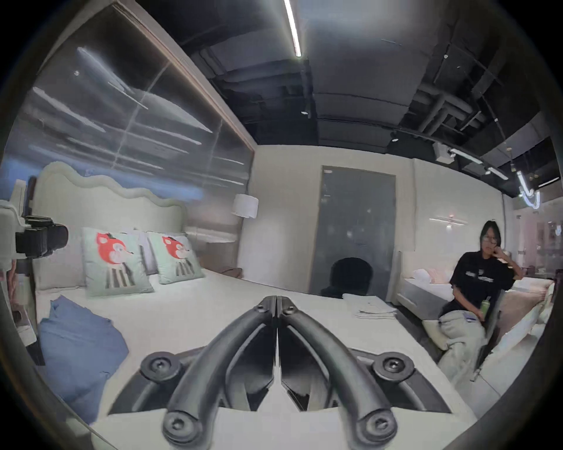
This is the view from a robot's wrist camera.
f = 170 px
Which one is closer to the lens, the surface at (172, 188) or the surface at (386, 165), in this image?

The surface at (172, 188).

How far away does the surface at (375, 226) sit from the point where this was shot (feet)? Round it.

About 9 feet.

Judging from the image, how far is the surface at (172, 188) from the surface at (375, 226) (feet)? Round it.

About 10 feet.

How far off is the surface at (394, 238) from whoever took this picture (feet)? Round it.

About 8 feet.

